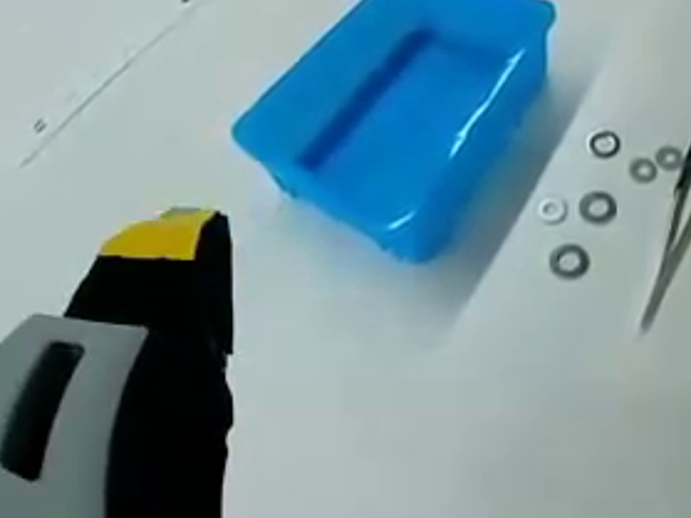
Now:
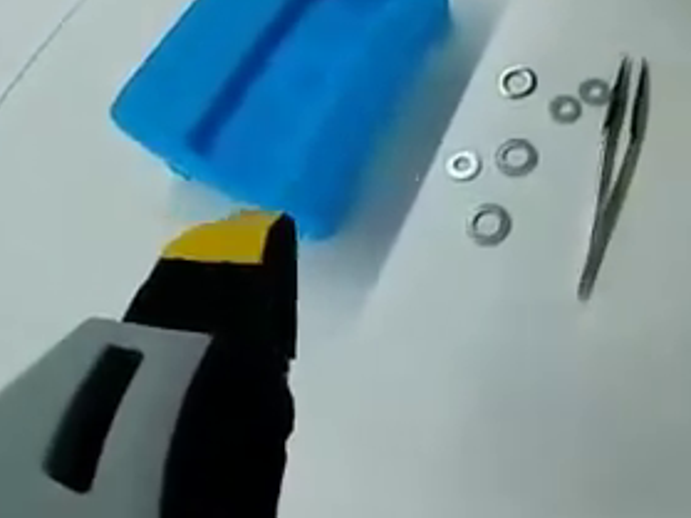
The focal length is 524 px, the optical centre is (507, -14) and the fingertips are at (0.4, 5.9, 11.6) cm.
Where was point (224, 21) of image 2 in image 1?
[344, 62]
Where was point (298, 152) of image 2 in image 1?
[403, 184]
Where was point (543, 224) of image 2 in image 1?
[617, 265]
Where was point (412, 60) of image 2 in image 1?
[513, 117]
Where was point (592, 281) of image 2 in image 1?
[655, 315]
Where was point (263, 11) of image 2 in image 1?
[375, 54]
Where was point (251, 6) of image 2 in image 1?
[366, 50]
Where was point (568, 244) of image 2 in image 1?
[636, 283]
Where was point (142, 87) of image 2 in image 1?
[264, 113]
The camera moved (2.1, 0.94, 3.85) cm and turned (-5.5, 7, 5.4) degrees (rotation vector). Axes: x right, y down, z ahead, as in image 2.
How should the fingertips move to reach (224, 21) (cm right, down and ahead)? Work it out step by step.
Same point in image 1: (344, 62)
Lens distortion: too large to triangulate
Depth by eye ≈ 25.2 cm
Right of the camera ≈ -15.2 cm
Down from the camera ≈ 1.9 cm
Offset = (right, down, depth) - fingertips = (-15.2, 1.9, 25.2) - (0.4, 5.9, 11.6) = (-15.6, -4.0, 13.6) cm
If I closed now, would that point be between the fingertips? no
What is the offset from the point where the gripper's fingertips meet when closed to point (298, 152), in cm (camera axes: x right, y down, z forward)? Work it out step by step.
Same point in image 1: (403, 184)
Lens distortion: too large to triangulate
Depth by eye ≈ 17.3 cm
Right of the camera ≈ -7.6 cm
Down from the camera ≈ 6.0 cm
Offset = (right, down, depth) - fingertips = (-7.6, 6.0, 17.3) - (0.4, 5.9, 11.6) = (-8.0, 0.1, 5.7) cm
If I closed now, would that point be between the fingertips? no
